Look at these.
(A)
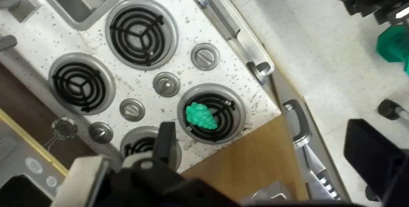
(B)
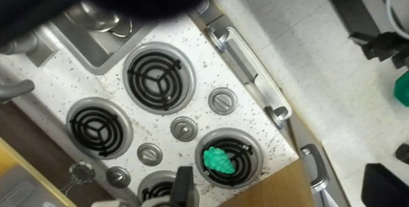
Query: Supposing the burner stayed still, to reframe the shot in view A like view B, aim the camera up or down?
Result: up
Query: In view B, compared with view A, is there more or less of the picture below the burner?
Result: less
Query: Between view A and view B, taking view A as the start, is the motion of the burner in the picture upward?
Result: no
